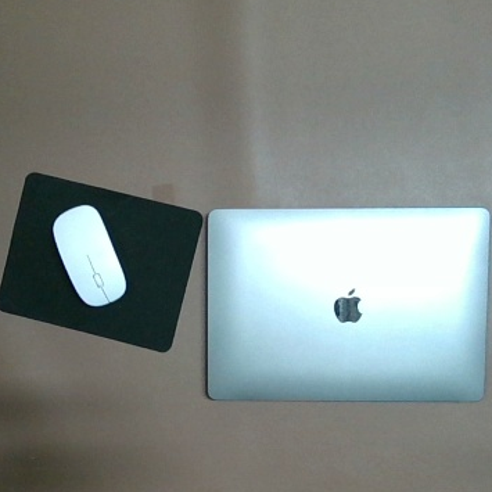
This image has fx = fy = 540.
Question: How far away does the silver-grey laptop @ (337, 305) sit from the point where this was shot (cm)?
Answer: Roughly 58.6 cm

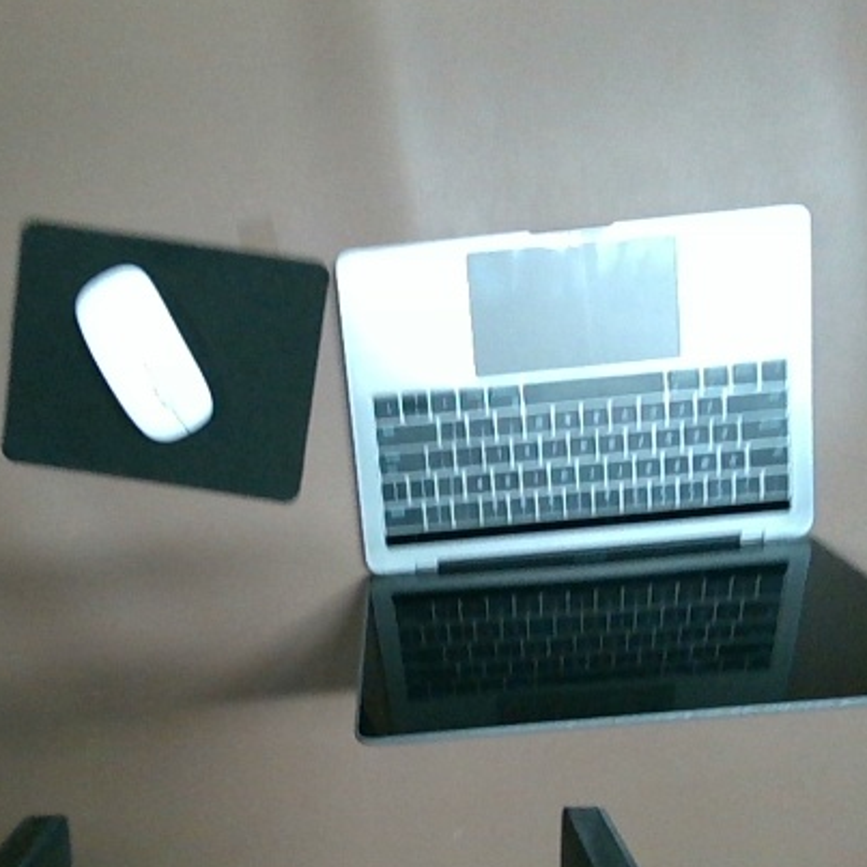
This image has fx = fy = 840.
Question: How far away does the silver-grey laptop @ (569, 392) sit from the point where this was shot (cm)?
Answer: Roughly 54.5 cm

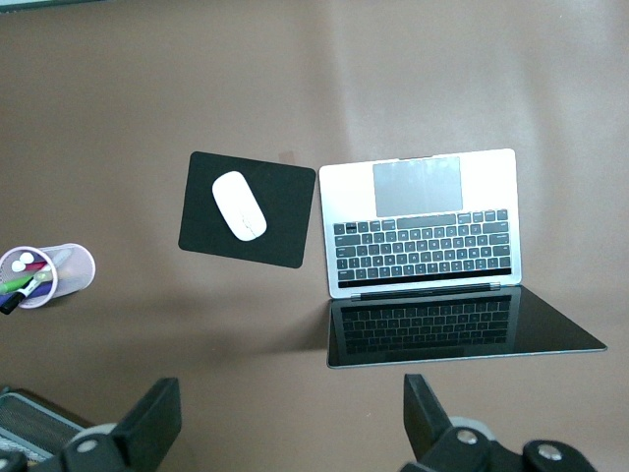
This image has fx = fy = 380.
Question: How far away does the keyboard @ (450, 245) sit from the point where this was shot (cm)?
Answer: Roughly 59.3 cm

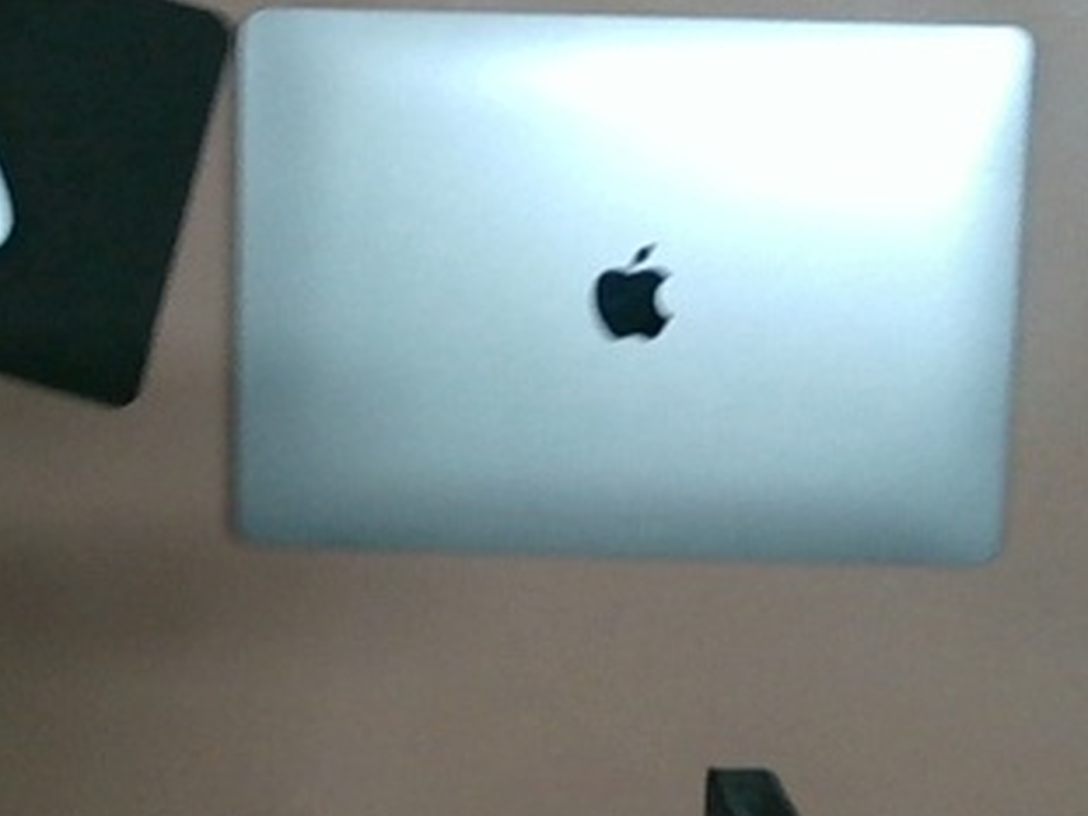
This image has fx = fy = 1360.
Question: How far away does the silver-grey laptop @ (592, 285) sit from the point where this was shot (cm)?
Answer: Roughly 52.7 cm

